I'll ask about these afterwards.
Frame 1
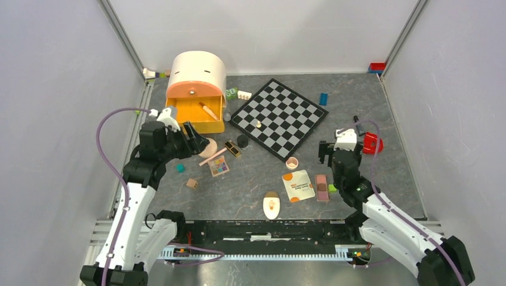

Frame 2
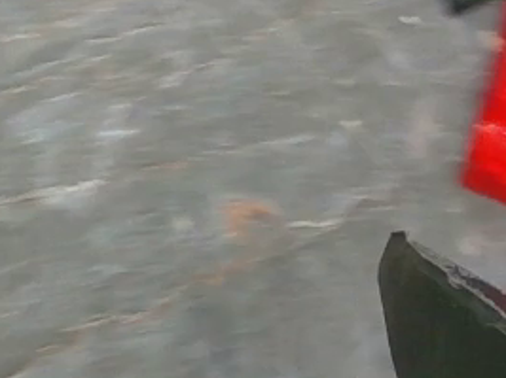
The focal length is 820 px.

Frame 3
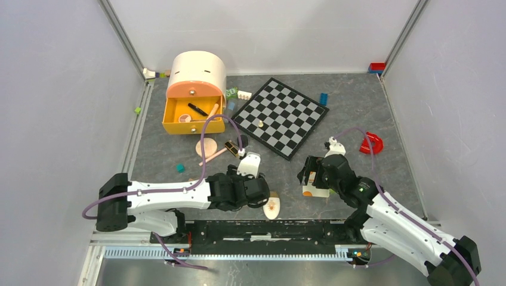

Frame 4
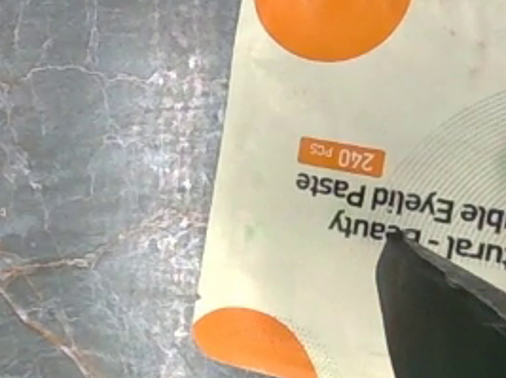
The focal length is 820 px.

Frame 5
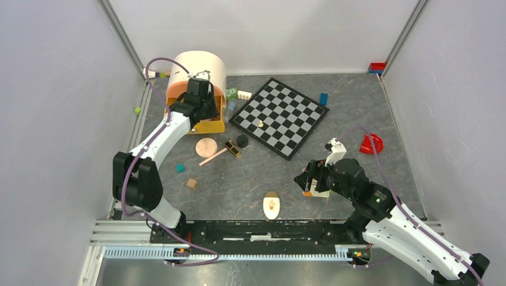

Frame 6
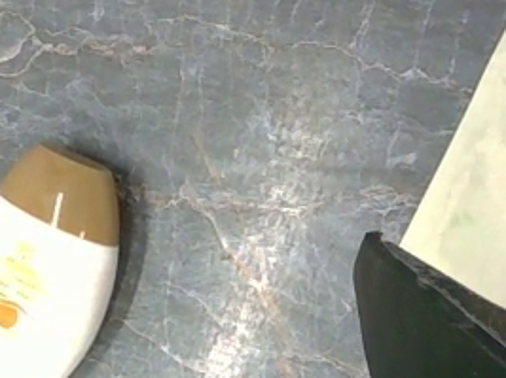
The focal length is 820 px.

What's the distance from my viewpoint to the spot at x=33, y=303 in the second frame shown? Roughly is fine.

The depth is 253 millimetres.

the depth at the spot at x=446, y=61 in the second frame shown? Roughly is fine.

Looks like 318 millimetres.

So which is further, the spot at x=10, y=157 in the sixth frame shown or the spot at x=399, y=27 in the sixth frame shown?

The spot at x=10, y=157 in the sixth frame shown sits farther back.

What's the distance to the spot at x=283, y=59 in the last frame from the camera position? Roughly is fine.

283 millimetres, roughly.

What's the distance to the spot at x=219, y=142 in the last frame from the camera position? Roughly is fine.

292 millimetres or so.

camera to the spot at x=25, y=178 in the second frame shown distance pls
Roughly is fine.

Roughly 266 millimetres from the viewpoint.

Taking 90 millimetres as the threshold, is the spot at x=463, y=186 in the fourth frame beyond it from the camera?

Yep

